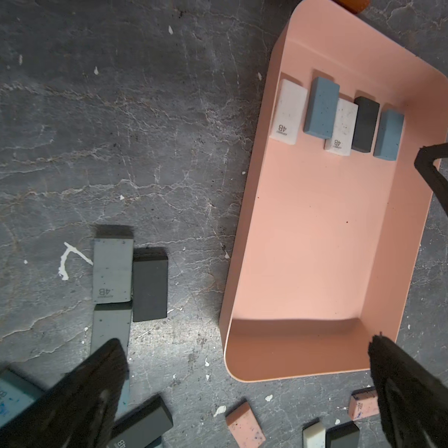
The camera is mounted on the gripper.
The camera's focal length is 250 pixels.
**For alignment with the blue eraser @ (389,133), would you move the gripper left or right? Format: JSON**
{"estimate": "right"}

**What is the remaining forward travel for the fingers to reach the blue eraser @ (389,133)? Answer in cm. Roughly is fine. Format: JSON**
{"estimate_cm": 20}

